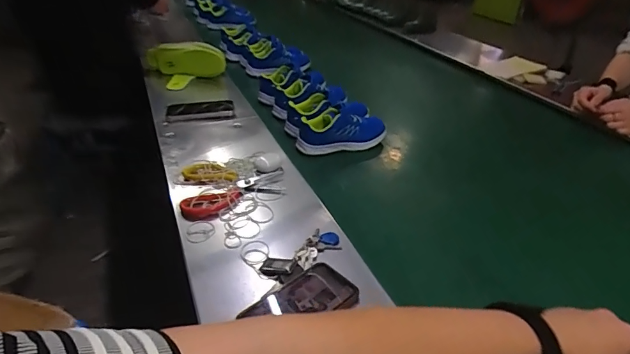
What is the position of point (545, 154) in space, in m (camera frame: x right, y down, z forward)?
(0.551, -0.053, 1.008)

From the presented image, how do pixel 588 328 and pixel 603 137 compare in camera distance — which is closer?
pixel 588 328

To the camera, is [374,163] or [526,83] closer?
[374,163]

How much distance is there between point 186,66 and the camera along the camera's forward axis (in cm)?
122.0

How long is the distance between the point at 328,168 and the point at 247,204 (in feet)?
0.868

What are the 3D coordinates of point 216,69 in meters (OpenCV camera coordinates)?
(-0.282, -0.308, 1.212)

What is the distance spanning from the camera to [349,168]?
3.094 feet

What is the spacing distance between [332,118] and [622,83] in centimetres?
89.3

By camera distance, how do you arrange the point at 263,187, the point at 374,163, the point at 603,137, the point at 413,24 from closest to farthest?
the point at 263,187 → the point at 374,163 → the point at 603,137 → the point at 413,24

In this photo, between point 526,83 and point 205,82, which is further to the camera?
point 526,83

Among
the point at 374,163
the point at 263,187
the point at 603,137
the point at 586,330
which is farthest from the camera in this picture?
the point at 603,137

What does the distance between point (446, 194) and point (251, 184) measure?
1.384 ft

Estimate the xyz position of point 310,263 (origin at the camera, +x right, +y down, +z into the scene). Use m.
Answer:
(-0.006, 0.124, 0.605)

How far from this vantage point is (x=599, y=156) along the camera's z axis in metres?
1.065

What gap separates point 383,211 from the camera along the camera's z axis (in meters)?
0.899

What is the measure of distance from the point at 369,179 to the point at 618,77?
843 millimetres

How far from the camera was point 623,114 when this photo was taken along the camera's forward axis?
1.025 meters

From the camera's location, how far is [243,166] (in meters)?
0.815

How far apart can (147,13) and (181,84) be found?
662mm

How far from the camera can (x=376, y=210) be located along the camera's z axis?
90.4 cm

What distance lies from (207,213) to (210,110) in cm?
40.0

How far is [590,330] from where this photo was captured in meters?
0.360

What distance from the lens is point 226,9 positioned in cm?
175.2
